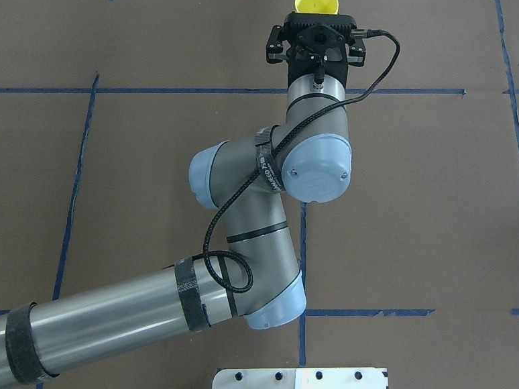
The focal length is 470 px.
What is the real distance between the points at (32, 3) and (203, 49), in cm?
37.9
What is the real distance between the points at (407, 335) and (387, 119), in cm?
37.9
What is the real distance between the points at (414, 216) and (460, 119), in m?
0.211
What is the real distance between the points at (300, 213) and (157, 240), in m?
0.246
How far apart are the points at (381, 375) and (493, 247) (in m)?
0.279
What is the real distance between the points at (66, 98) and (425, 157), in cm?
68.4
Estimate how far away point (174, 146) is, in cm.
85.7
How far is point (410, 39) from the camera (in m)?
0.940
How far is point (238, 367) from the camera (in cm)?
72.4
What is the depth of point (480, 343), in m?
0.740
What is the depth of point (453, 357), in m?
0.736
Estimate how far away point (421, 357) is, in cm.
73.4
